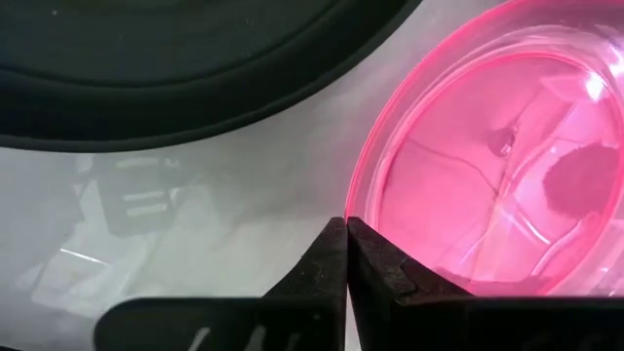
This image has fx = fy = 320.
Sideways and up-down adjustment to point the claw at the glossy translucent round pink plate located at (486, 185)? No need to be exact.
0.07 metres to the right, then 0.00 metres up.

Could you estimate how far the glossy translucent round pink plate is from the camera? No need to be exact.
Approx. 0.14 metres.

